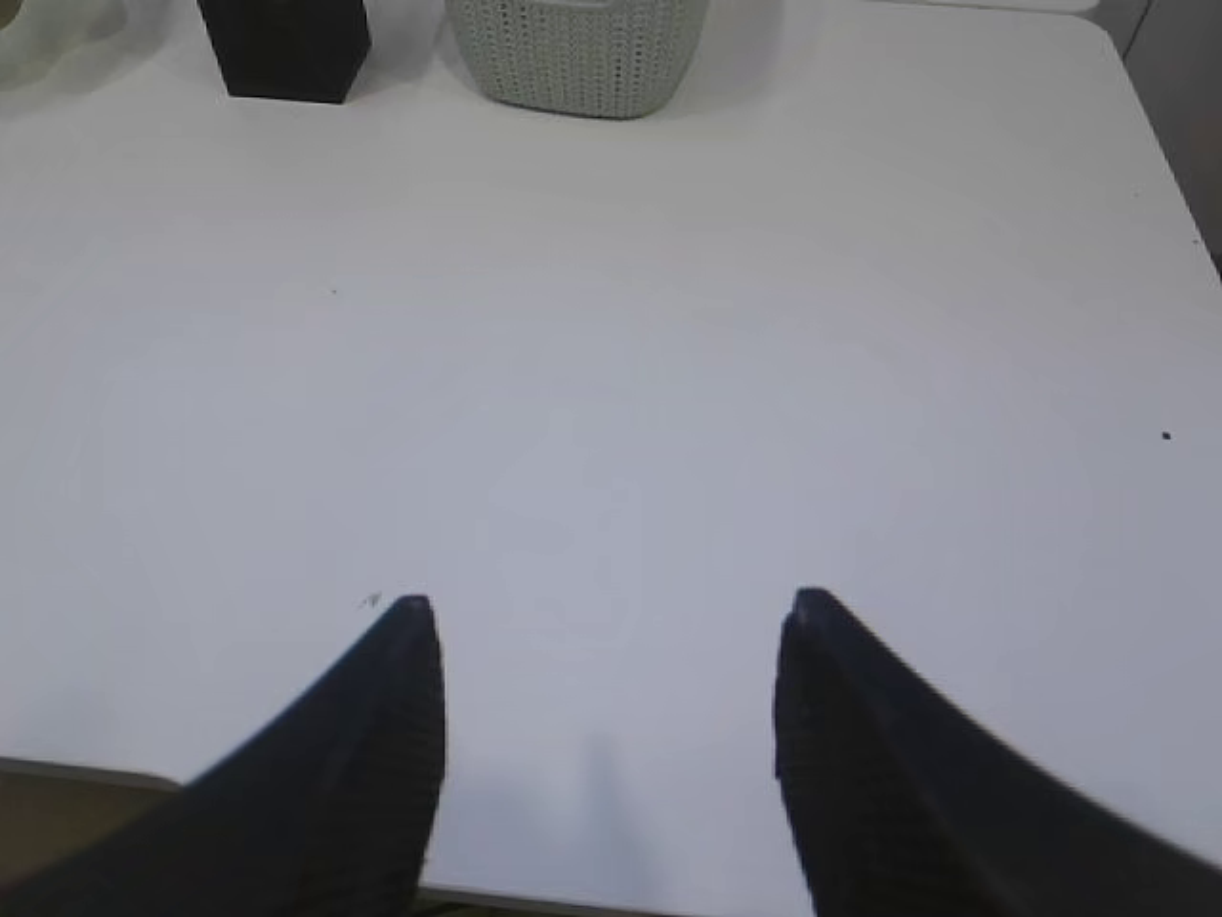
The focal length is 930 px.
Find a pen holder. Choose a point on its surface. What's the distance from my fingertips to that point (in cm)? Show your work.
Where the fingertips would meet: pixel (605, 618), depth ≈ 12.1 cm
Pen holder: pixel (596, 58), depth ≈ 52.5 cm
Forward = object depth − fingertip depth = 52.5 − 12.1 = 40.4 cm
Right of the fingertips ≈ -0.9 cm
Down from the fingertips ≈ -22.8 cm
Distance = √(forward² + right² + down²) = √(40.4² + (-0.9)² + (-22.8)²) = 46.4 cm
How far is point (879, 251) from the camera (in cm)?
49.3
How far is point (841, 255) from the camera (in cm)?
49.1
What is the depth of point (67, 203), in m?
0.507
